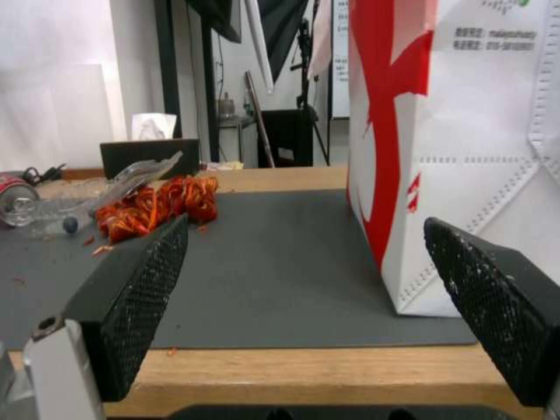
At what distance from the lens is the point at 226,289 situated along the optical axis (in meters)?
0.283

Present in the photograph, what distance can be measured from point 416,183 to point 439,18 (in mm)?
81

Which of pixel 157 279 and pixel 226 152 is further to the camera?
pixel 226 152

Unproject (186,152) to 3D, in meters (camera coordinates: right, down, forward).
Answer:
(-0.247, -0.116, 0.742)

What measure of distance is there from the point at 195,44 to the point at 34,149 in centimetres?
67.5

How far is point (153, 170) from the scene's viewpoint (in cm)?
45.0

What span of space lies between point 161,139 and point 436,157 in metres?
0.682

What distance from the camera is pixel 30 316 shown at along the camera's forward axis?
25.3 centimetres

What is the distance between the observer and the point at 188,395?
18.8cm

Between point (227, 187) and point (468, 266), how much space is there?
57.6 centimetres

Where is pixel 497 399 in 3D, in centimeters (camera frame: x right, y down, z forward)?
(13.0, 8.5, 16.9)

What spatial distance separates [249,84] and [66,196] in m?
2.132

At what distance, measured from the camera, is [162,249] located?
0.321ft

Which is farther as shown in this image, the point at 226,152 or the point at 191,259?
the point at 226,152

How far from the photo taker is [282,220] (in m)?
0.450

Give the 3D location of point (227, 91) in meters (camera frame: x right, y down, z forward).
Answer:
(-0.492, -0.823, 2.576)

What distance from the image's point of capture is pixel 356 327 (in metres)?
0.223

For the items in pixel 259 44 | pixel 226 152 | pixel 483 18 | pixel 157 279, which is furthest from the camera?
pixel 226 152

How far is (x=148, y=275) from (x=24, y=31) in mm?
1021

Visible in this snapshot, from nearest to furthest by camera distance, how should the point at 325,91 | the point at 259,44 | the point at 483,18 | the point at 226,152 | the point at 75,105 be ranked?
the point at 483,18
the point at 75,105
the point at 259,44
the point at 226,152
the point at 325,91

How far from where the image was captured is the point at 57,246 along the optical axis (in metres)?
0.376

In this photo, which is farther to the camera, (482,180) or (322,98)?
(322,98)

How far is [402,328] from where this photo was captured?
216mm
